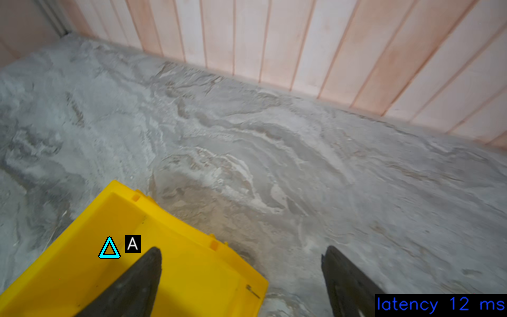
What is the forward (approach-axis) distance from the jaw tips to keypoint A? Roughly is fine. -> 7 centimetres
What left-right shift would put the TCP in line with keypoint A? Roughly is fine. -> left: 15 centimetres
